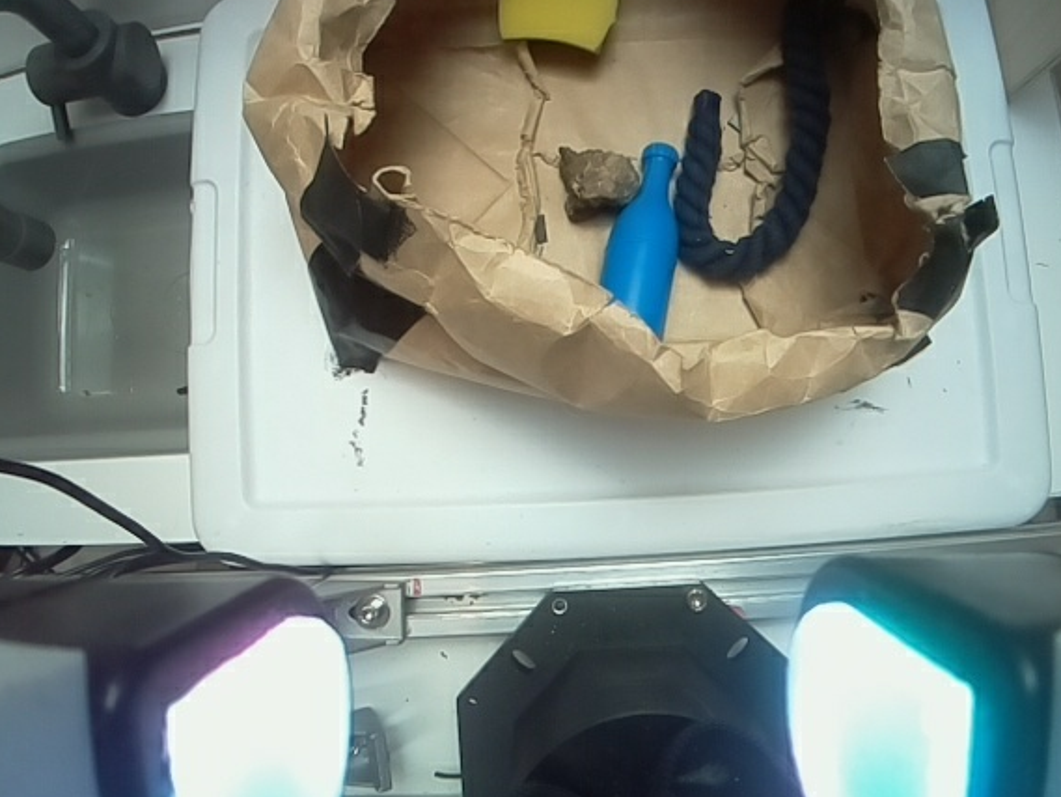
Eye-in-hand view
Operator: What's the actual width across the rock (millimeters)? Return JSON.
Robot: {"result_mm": 34}
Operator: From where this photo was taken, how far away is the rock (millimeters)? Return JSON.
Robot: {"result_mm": 279}
